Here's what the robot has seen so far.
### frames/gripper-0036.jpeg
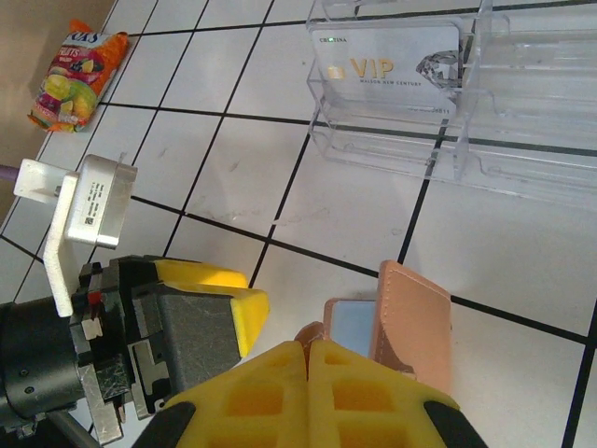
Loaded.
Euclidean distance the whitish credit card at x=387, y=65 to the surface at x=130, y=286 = 198 millimeters.
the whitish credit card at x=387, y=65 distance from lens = 210 millimeters.
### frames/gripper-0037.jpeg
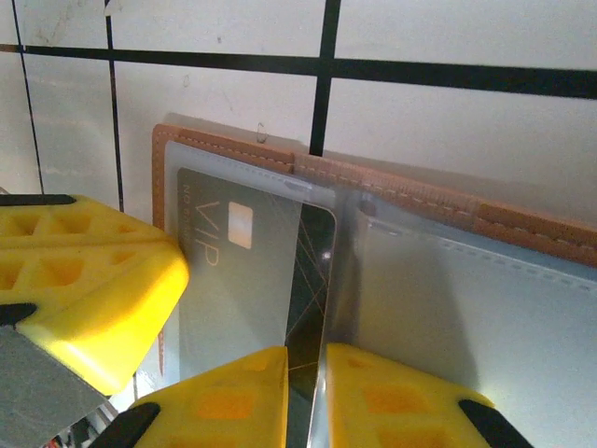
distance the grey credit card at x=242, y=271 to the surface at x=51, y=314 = 45 millimeters.
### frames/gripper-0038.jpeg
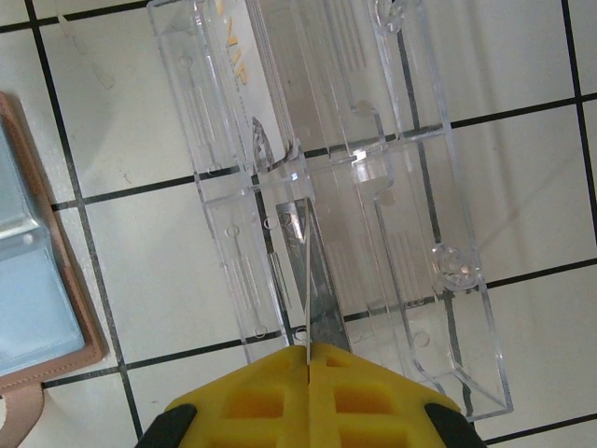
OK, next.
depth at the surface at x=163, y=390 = 218 millimeters.
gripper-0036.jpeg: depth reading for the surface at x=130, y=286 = 218 millimeters.
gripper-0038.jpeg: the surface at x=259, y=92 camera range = 146 millimeters.
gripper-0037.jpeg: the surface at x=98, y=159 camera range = 162 millimeters.
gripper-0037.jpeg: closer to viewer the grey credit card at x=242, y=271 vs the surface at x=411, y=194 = The surface at x=411, y=194.
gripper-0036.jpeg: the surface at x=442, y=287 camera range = 213 millimeters.
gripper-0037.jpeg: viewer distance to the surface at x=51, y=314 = 79 millimeters.
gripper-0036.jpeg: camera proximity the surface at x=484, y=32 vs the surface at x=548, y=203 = The surface at x=548, y=203.
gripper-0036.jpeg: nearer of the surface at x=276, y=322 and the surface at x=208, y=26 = The surface at x=276, y=322.
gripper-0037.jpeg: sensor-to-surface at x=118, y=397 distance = 214 millimeters.
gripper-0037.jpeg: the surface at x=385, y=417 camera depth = 59 millimeters.
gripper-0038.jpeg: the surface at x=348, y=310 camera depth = 220 millimeters.
